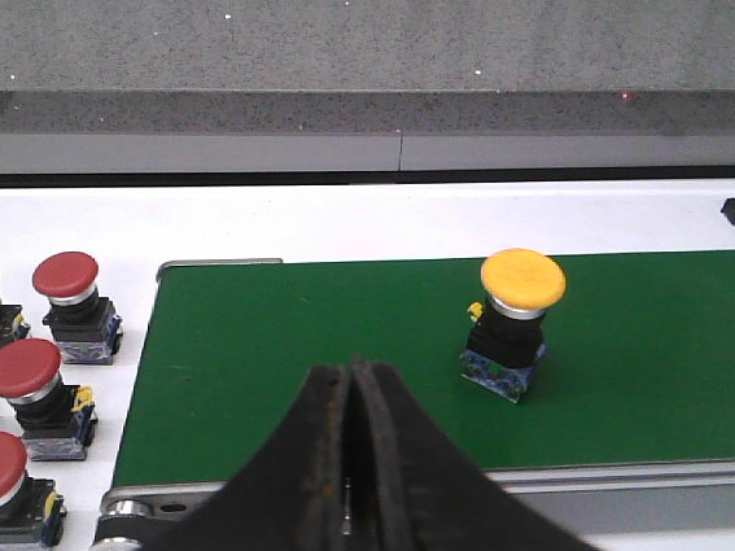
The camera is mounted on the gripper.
For a two-finger grasp, how wide is the yellow button seen at x=524, y=279?
Answer: 1.5 in
Which is closer to where the photo was taken from, the yellow button seen at x=524, y=279 or the green conveyor belt seen at x=648, y=379?
Answer: The yellow button
